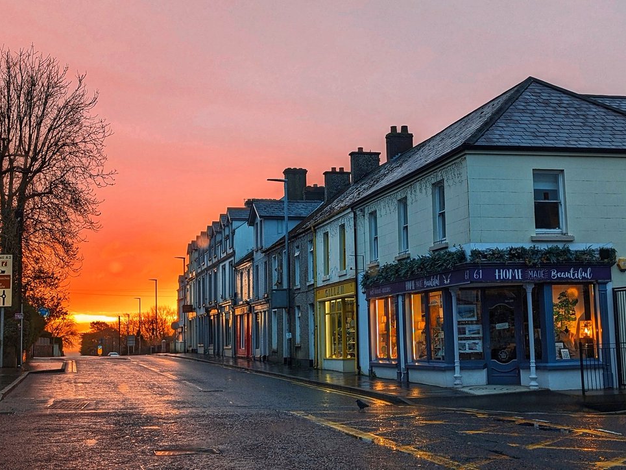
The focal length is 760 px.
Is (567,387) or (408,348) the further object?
(408,348)

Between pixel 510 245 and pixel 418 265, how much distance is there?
314 cm

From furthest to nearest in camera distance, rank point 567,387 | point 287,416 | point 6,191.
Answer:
point 6,191, point 567,387, point 287,416

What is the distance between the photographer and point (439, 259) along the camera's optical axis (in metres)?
20.7

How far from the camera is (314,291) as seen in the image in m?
34.1

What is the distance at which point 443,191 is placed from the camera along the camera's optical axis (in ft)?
71.7

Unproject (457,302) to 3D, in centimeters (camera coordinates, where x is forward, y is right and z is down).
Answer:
(2083, 397, 184)

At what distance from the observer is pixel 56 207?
34302 millimetres

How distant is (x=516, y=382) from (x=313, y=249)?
15.2 metres

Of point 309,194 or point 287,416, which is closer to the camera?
point 287,416

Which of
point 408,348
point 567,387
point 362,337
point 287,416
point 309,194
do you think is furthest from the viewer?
point 309,194

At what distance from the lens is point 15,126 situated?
1377 inches

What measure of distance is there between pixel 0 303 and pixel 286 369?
1226 centimetres

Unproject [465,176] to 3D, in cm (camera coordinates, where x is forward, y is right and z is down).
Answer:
(2011, 404, -155)

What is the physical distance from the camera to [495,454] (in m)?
9.93

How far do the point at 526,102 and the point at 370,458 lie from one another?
15.7 meters

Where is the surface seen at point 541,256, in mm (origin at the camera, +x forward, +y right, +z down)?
(19600, 5903, 562)

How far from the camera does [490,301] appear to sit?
2063 cm

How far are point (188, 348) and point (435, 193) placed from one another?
187ft

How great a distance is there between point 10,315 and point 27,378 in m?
10.3

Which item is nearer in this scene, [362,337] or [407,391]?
[407,391]

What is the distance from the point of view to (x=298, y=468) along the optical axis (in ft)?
29.6

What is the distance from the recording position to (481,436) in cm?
1176
